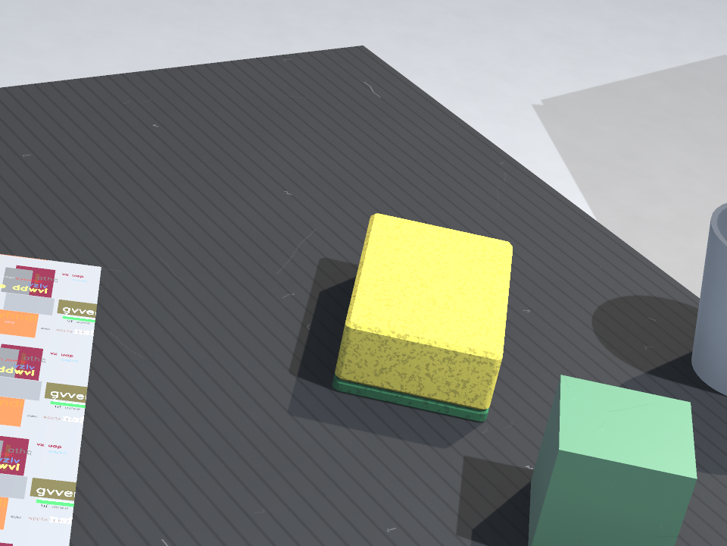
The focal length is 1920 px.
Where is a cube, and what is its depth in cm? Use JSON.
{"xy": [612, 468], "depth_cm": 78.1}
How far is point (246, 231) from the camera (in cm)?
100.4
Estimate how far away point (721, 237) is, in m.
0.921
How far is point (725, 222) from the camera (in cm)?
95.5
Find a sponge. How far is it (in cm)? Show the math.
Location: (426, 318)
Opposite edges: (350, 300), (504, 334)
Size in pixels = √((504 − 350)² + (334 − 300)²) = 158 px
Physical size ≈ 7.3 cm
Distance from the camera = focal length × physical size ÷ size in pixels = 1920 × 7.3 ÷ 158 = 88.7 cm
